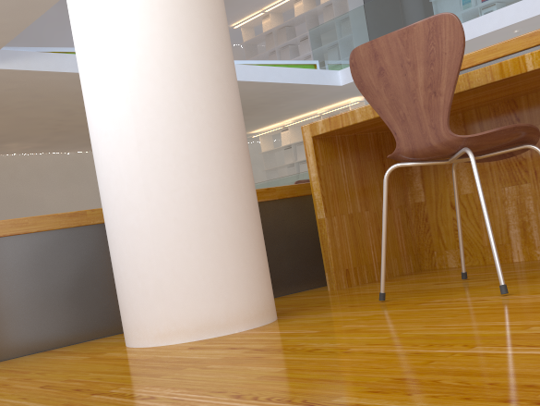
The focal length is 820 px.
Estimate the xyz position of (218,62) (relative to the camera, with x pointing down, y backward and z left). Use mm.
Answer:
(-371, -2195, 137)

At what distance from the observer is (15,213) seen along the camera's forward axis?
1367cm

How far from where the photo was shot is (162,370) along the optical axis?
1665mm

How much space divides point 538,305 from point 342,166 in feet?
4.58

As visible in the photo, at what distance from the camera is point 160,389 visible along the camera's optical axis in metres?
1.43

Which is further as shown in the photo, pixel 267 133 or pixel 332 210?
pixel 267 133

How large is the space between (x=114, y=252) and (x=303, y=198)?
114 centimetres

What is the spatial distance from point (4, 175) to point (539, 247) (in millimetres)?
12140

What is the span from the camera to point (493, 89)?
2446 millimetres

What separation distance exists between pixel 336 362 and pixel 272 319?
0.83 metres

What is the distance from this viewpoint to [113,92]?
6.99 feet

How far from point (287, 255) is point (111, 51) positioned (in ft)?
4.06

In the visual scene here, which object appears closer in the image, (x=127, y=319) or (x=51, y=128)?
(x=127, y=319)

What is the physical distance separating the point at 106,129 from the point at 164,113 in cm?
17

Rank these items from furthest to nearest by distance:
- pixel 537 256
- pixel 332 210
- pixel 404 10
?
pixel 404 10, pixel 332 210, pixel 537 256

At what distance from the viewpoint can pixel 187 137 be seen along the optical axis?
6.92 ft

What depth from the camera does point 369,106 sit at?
269cm

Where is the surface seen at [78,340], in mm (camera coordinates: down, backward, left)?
(431, -2558, 599)

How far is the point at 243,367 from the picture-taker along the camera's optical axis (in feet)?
4.99

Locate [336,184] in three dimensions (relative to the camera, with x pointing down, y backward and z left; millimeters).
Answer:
(-66, -2967, -241)

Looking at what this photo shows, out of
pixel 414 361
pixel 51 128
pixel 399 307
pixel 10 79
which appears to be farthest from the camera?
pixel 51 128

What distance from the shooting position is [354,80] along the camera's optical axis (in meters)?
2.27

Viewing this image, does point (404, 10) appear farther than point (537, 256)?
Yes
